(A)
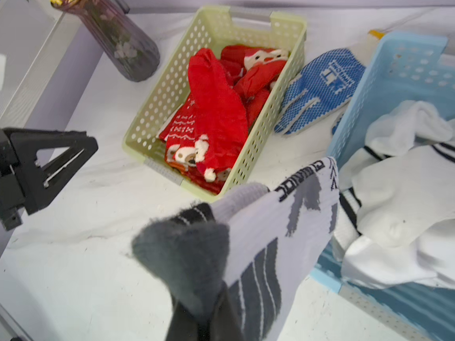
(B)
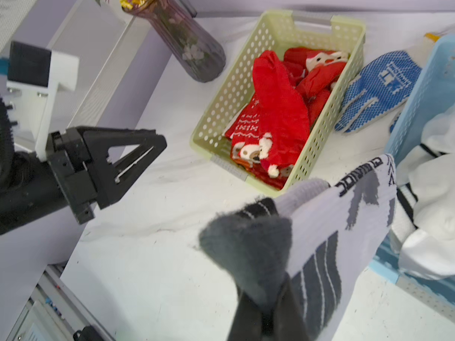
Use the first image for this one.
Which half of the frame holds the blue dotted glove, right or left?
right
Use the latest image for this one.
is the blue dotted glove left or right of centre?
right
